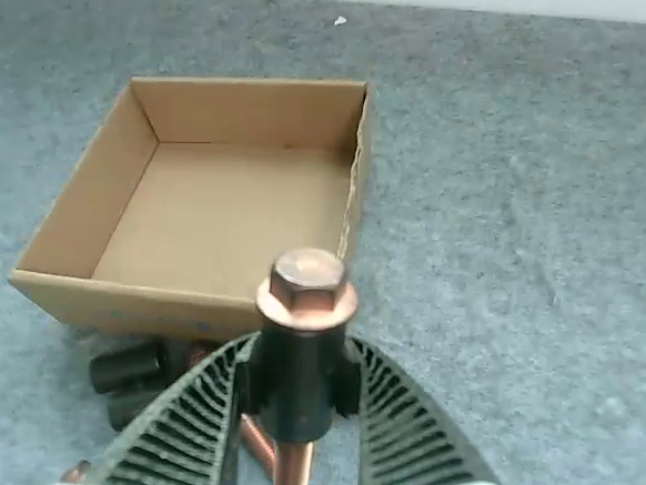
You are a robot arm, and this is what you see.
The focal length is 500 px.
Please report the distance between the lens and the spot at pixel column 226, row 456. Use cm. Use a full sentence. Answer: From the viewpoint of this photo, the spot at pixel column 226, row 456 is 8.7 centimetres away.
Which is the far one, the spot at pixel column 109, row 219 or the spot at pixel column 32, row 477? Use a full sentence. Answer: Seen from the camera, of the spot at pixel column 109, row 219 and the spot at pixel column 32, row 477 the further one is the spot at pixel column 109, row 219.
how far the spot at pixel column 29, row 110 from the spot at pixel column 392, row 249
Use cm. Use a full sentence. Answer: distance from the spot at pixel column 29, row 110 to the spot at pixel column 392, row 249 is roughly 31.3 centimetres
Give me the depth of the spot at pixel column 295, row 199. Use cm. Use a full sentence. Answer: From where the picture was taken, the spot at pixel column 295, row 199 is about 31.3 centimetres away.
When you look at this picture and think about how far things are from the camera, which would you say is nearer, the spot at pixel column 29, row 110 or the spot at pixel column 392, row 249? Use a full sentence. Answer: Between the spot at pixel column 29, row 110 and the spot at pixel column 392, row 249, the one more in the foreground is the spot at pixel column 392, row 249.
